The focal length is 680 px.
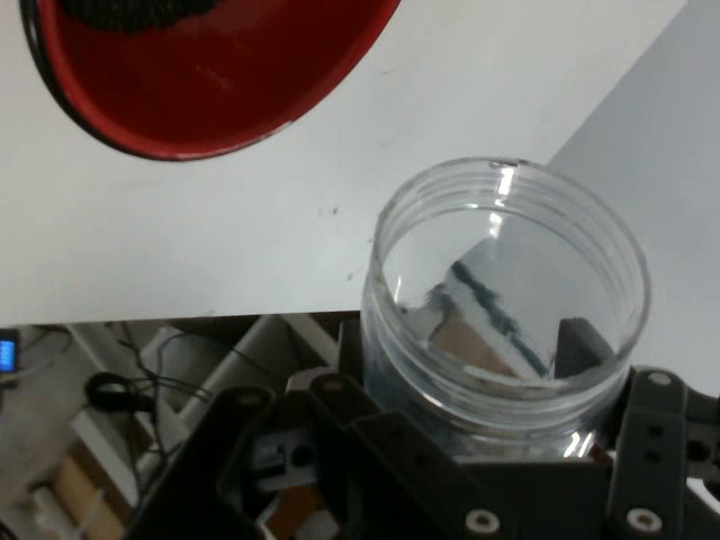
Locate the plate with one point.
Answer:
(201, 102)

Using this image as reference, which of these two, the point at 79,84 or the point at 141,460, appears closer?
the point at 79,84

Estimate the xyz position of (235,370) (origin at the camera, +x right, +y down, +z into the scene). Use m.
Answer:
(-0.259, 0.210, 1.411)

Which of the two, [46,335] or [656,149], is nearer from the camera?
[656,149]

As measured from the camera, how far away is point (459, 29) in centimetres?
45.1

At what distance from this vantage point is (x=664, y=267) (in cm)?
106.5

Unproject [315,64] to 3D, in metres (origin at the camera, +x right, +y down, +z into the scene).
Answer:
(-0.019, -0.084, 0.280)

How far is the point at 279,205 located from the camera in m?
0.444

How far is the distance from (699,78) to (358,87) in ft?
2.689

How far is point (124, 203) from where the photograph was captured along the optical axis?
1.101 ft

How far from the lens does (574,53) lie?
2.074 feet

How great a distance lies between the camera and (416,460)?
109 mm

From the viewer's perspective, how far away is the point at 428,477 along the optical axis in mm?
104

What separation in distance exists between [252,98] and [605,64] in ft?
1.828

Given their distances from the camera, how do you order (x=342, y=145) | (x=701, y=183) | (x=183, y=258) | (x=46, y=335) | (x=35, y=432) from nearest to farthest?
(x=183, y=258), (x=342, y=145), (x=701, y=183), (x=46, y=335), (x=35, y=432)

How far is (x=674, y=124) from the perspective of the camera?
1.044 meters

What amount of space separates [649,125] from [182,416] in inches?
40.37

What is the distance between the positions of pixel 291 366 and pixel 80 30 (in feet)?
4.058
